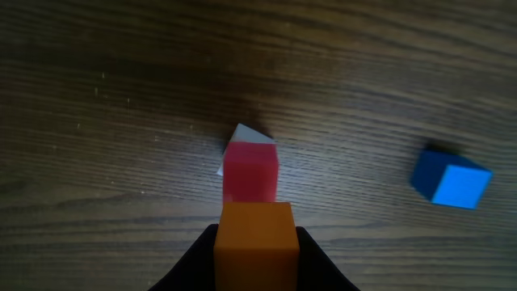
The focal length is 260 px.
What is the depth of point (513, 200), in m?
0.182
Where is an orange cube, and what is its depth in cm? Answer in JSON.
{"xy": [257, 246], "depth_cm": 7.7}
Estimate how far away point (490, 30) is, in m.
0.147
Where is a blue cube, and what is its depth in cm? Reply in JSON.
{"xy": [451, 180], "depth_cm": 14.9}
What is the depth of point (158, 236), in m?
0.197
